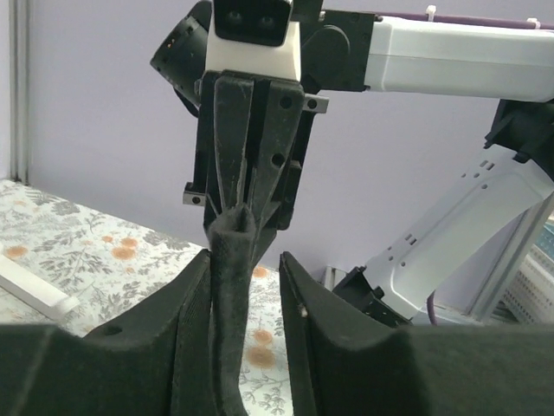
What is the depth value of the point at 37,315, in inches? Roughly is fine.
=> 18 in
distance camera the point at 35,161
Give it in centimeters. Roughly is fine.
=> 83 cm
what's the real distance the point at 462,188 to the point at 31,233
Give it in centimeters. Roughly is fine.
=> 65 cm
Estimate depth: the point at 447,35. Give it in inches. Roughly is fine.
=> 12 in
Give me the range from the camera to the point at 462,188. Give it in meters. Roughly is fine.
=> 0.39 m
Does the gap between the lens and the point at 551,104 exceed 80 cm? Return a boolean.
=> false
